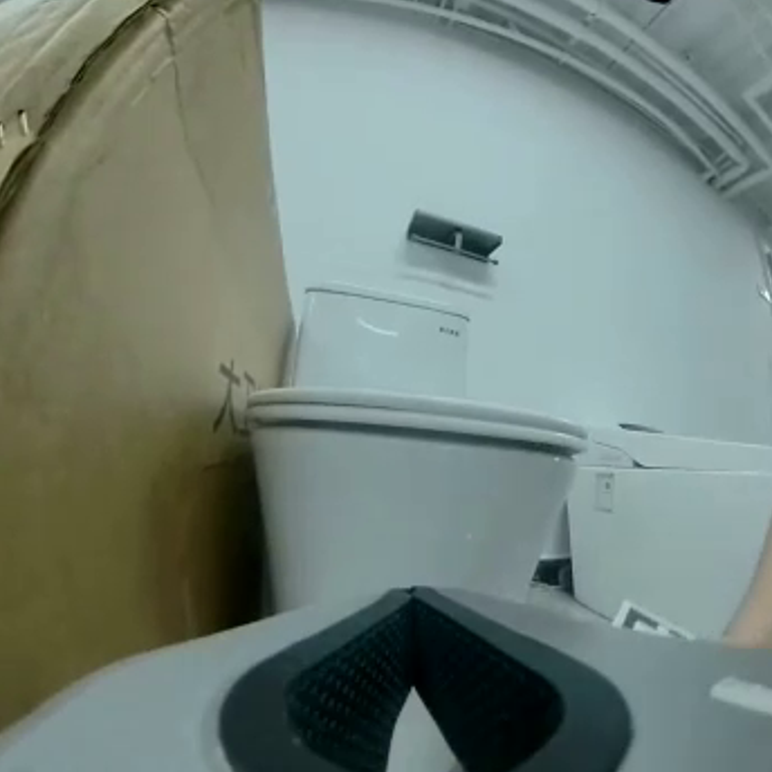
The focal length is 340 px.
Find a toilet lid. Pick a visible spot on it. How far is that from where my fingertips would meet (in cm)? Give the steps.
Where the fingertips would meet: at (427, 576), depth ≈ 11.0 cm
Toilet lid: at (272, 407), depth ≈ 24.4 cm
Forward = object depth - fingertip depth = 24.4 - 11.0 = 13.4 cm
Right of the fingertips ≈ -10.7 cm
Down from the fingertips ≈ -6.4 cm
Straight-line distance = √(forward² + right² + down²) = √(13.4² + (-10.7)² + (-6.4)²) = 18.3 cm
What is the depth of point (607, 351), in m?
1.181
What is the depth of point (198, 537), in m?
0.249
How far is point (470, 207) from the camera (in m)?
1.070
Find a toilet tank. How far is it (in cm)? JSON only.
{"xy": [357, 339], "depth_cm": 67.6}
